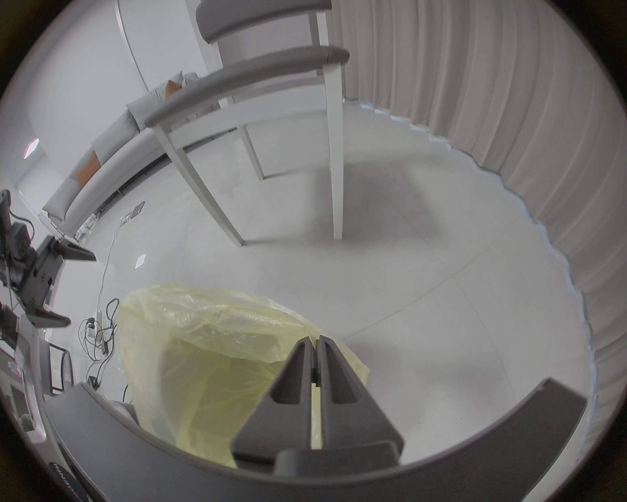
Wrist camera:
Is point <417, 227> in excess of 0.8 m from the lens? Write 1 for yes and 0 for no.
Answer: 0
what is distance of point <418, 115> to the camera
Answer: It's about 0.849 m away.
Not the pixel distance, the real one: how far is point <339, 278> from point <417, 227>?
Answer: 0.302 m or so.
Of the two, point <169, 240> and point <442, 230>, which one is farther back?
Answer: Point <169, 240>, by depth.
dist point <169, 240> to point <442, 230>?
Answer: I'd say 1.084 m.
